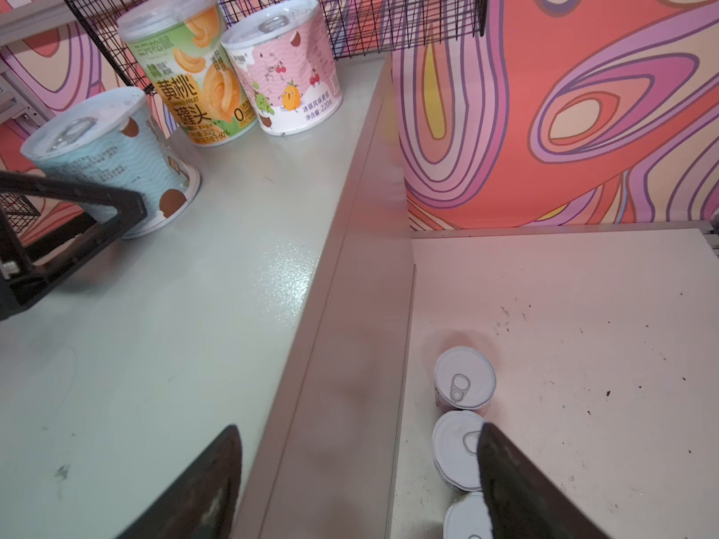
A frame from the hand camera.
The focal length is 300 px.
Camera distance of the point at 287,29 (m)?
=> 0.195 m
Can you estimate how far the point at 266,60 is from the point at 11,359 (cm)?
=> 22.6 cm
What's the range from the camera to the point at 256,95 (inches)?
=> 8.8 in
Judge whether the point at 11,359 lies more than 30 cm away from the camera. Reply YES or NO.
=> NO
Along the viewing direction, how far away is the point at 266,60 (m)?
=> 0.203 m
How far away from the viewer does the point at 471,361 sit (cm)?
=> 39.4 cm
